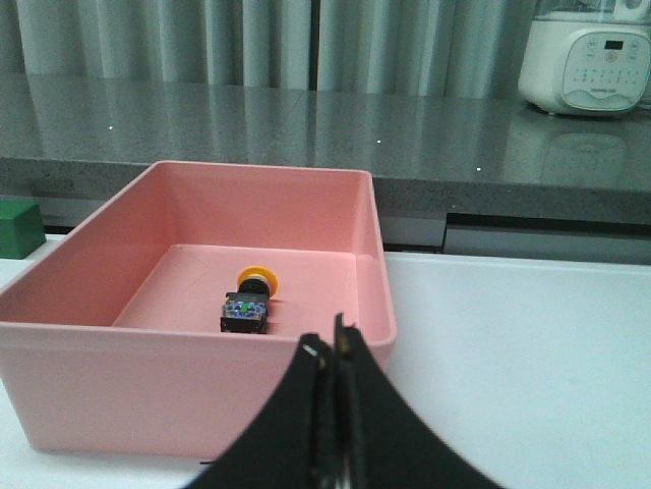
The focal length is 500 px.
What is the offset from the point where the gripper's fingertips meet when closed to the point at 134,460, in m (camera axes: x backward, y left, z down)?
(-0.210, 0.124, 0.116)

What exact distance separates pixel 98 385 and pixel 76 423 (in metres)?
0.04

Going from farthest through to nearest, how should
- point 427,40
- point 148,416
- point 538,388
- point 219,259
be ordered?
point 427,40 → point 219,259 → point 538,388 → point 148,416

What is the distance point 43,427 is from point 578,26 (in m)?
0.97

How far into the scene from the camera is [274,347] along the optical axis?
280 millimetres

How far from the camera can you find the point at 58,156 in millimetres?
577

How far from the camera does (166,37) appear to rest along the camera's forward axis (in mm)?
1110

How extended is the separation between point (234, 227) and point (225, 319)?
7.35 inches

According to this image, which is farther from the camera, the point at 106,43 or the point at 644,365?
the point at 106,43

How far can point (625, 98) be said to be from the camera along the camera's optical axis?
2.989 feet

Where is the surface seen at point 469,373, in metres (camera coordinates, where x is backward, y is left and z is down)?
(-0.417, -0.122, 0.116)

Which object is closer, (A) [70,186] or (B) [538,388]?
(B) [538,388]

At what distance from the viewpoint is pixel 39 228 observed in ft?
1.89

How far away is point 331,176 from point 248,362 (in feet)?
1.01

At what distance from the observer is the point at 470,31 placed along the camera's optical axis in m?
1.12

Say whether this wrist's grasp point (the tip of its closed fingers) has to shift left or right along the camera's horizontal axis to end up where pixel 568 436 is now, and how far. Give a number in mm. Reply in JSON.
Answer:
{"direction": "right", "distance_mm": 173}

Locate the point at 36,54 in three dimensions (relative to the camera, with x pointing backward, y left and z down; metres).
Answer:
(-1.132, 0.642, -0.398)

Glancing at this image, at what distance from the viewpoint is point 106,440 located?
0.32 metres

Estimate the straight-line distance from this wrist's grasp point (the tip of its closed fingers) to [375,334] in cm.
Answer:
23.5

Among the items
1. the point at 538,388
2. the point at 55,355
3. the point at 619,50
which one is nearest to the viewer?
the point at 55,355

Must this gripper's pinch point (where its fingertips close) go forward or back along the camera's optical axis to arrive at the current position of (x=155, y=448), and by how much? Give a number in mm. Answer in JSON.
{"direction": "forward", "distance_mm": 206}

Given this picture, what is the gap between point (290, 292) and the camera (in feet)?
1.69

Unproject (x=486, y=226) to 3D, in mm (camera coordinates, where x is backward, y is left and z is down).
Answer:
(-611, -200, -7)

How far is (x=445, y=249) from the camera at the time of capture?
621mm

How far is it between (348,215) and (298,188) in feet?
0.21

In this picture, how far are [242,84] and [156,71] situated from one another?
203mm

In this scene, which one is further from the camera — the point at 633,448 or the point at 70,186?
the point at 70,186
